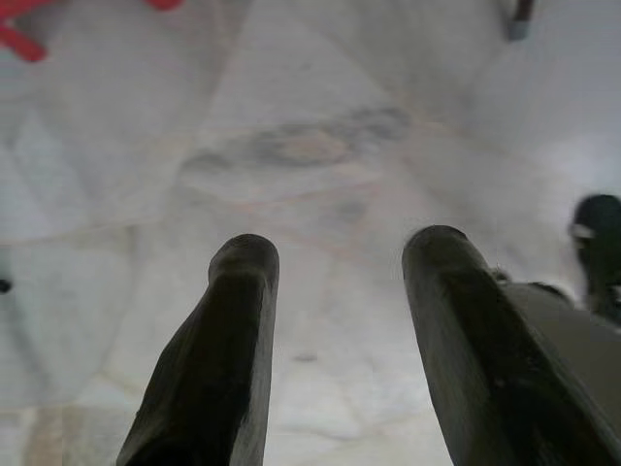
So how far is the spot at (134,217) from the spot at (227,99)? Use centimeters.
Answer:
24.4 cm
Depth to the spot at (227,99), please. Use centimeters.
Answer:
59.7 cm
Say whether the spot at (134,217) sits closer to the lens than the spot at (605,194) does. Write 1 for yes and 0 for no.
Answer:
0
